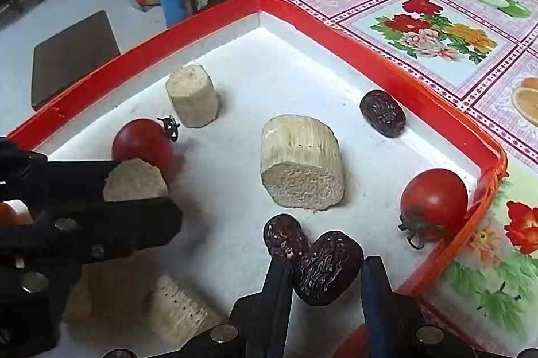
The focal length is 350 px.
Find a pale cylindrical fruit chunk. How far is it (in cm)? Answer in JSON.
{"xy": [301, 155], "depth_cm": 14.1}
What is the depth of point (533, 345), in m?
0.126
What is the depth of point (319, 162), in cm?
14.1
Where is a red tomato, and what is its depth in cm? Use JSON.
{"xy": [434, 199], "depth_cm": 13.9}
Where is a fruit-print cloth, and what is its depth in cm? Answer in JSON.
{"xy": [467, 20], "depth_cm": 27.4}
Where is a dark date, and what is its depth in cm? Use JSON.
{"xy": [332, 261], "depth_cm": 11.4}
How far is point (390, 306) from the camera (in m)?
0.090
